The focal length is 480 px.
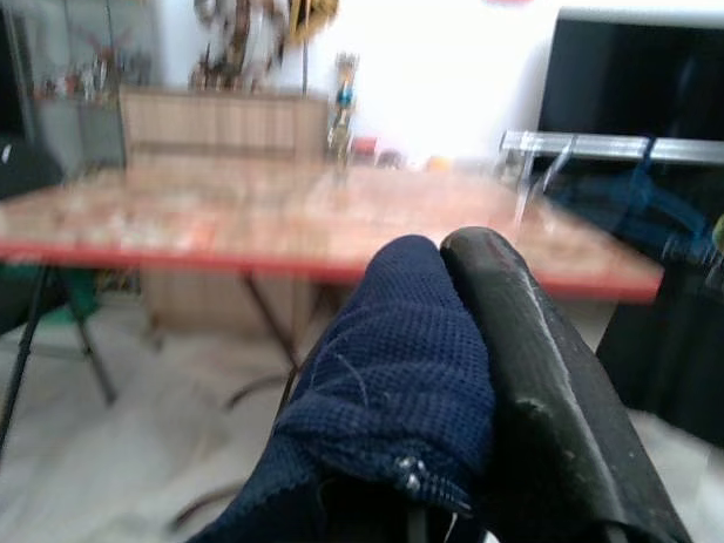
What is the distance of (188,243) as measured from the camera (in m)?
0.587

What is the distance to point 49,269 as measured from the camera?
1.060 meters

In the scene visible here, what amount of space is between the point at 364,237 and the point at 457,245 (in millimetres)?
557

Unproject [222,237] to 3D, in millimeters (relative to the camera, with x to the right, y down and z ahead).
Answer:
(-178, -43, 607)

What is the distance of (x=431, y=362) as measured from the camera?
61 mm

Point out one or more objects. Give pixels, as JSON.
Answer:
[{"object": "knit cloth", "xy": [393, 386]}]

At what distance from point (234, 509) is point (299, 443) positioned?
1.3cm

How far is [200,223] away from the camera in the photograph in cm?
64.5

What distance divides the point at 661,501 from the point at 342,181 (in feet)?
2.961

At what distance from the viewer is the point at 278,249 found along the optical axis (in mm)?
584

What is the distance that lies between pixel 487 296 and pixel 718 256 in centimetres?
121.9

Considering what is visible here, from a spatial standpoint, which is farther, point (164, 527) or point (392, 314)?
point (164, 527)

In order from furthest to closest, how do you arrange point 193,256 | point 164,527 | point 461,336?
point 164,527 → point 193,256 → point 461,336

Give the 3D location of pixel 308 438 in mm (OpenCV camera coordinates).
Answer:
(-7, 23, 66)

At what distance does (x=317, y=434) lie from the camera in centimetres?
6.5

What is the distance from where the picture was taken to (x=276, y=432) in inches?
2.76

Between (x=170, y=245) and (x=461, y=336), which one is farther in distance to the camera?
(x=170, y=245)

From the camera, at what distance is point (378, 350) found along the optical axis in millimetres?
63
